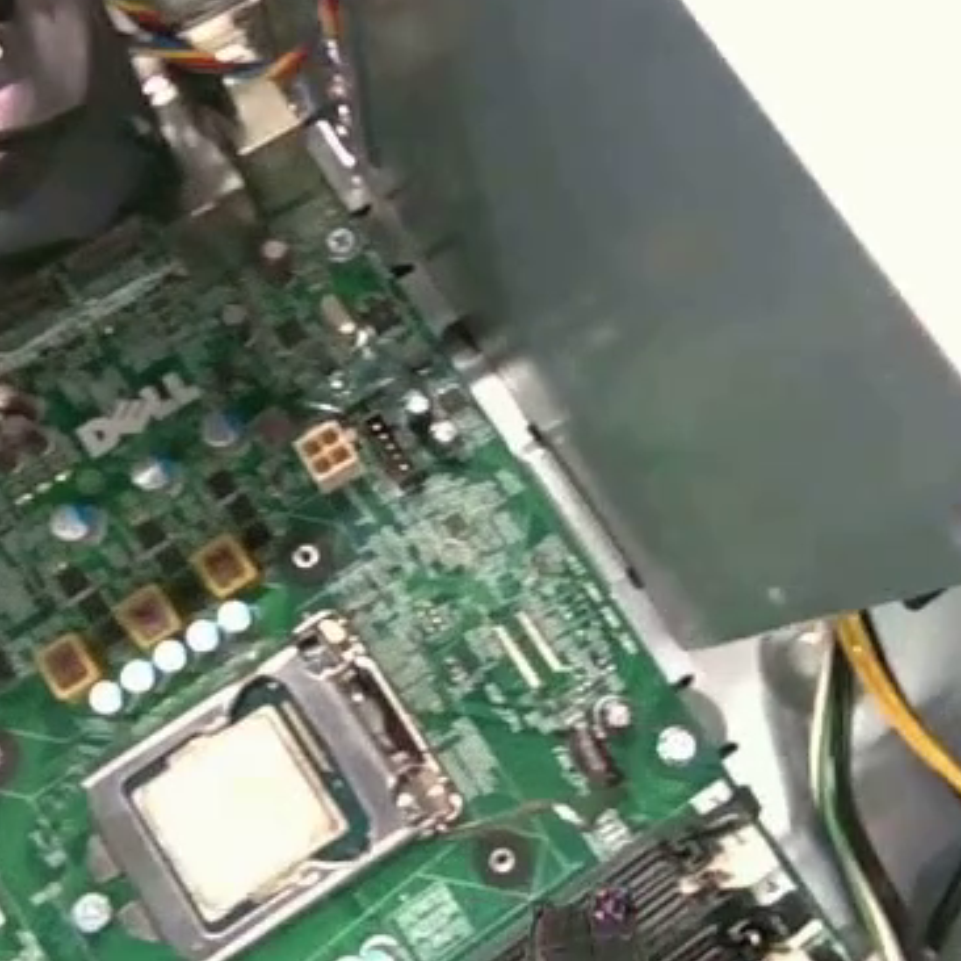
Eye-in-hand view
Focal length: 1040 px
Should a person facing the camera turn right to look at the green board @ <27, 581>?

yes

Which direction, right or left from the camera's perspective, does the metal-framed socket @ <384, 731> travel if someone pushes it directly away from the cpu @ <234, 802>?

right

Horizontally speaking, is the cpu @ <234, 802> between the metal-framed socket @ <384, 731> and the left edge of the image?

yes

